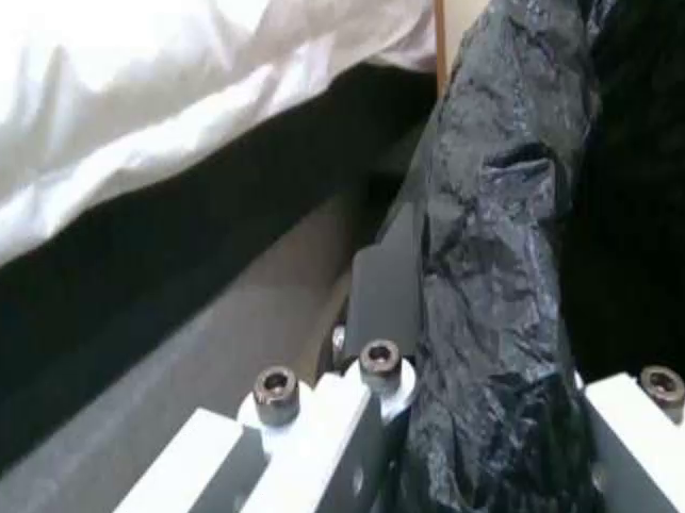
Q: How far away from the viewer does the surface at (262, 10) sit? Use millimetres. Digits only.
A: 416
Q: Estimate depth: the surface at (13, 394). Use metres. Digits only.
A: 0.345
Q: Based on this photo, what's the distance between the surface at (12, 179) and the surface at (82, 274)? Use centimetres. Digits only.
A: 8.8
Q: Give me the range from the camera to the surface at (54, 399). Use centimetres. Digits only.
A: 37.1
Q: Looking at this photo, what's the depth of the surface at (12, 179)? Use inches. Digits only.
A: 11.4
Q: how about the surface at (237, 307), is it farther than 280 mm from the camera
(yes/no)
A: Yes
